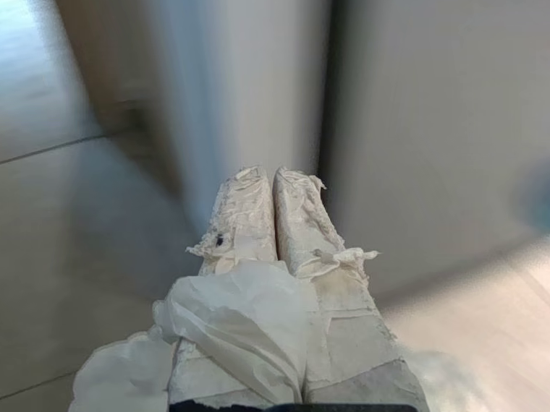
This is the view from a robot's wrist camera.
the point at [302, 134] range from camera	0.544 m.
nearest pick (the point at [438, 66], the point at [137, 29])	The point at [438, 66].
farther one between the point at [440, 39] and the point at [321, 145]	The point at [321, 145].
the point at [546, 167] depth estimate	0.734 m.
